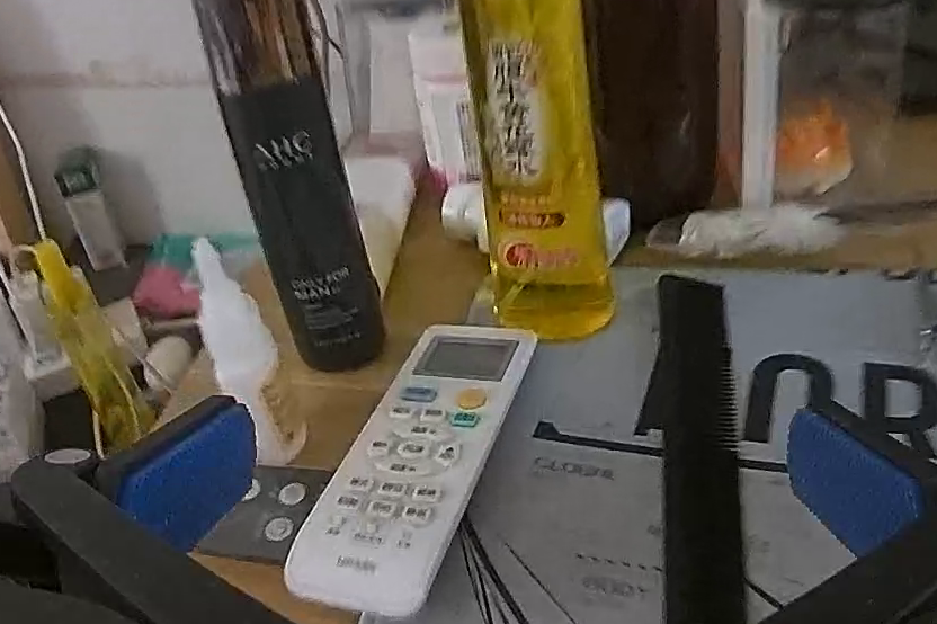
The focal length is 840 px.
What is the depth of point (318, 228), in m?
0.285
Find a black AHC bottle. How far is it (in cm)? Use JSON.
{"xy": [287, 162], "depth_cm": 26.9}
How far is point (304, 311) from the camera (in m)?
0.299
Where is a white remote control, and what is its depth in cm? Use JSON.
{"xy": [413, 466], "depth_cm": 25.1}
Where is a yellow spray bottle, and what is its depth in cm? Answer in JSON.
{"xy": [524, 106], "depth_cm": 26.6}
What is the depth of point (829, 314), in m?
0.310
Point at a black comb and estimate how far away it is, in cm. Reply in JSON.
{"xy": [698, 455], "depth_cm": 26.1}
